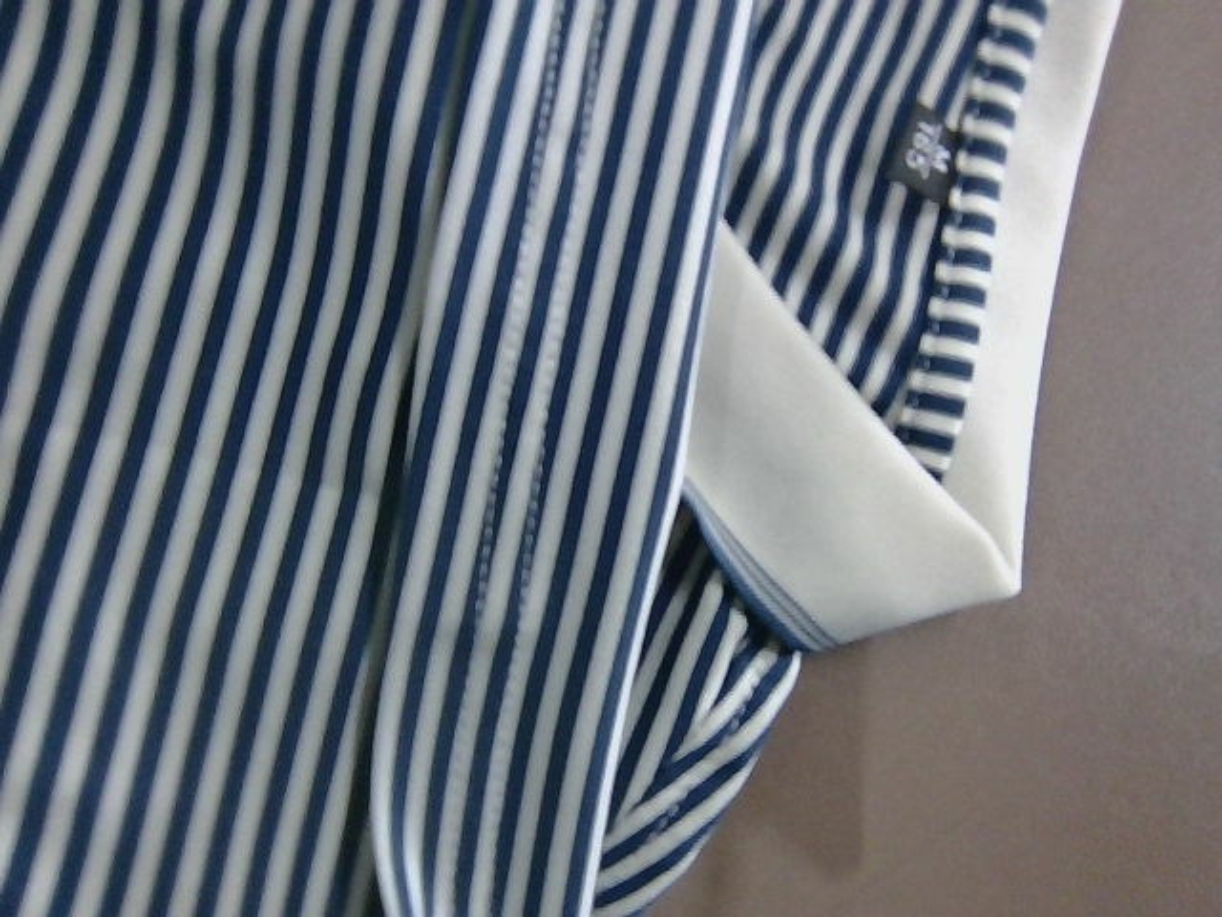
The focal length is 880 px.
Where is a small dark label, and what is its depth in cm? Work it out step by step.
Pixel: (923, 157)
Edge pixels: (899, 140), (953, 164)
Apparent size = √((953 - 899)² + (164 - 140)²) = 59 px
True size ≈ 1.1 cm
Distance = focal length · true size / apparent size = 880 · 1.1 / 59 = 16.4 cm
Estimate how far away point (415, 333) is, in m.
0.132
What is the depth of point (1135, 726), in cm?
18.0
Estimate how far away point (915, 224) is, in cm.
15.7
